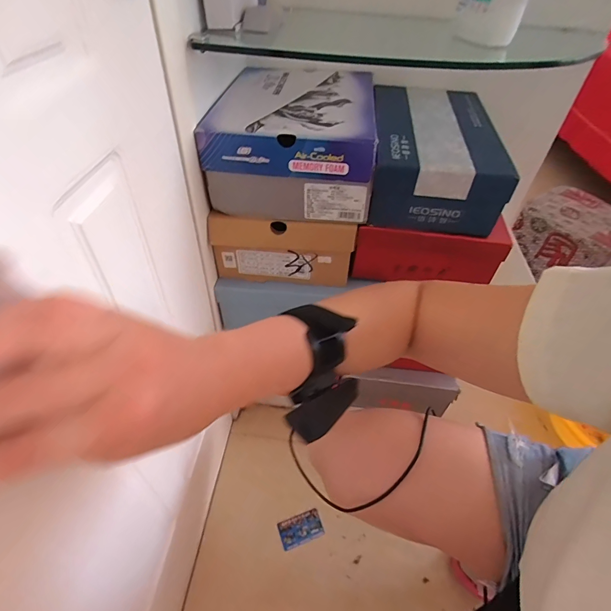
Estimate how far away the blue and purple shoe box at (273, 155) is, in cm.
58.2
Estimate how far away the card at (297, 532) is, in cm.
74.4
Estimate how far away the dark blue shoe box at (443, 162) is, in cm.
56.9
